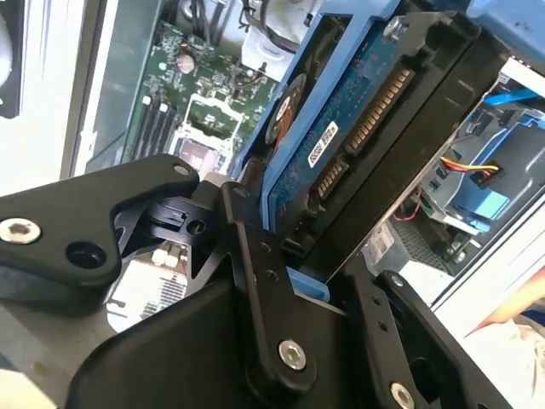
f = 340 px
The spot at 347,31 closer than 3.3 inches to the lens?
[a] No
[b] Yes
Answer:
a
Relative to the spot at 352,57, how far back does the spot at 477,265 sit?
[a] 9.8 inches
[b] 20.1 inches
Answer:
a
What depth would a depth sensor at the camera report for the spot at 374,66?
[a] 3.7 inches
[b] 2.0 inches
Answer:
a
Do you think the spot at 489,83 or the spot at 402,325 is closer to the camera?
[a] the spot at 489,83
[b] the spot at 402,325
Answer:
a
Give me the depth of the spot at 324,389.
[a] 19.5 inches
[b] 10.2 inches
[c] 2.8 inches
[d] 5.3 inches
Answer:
c
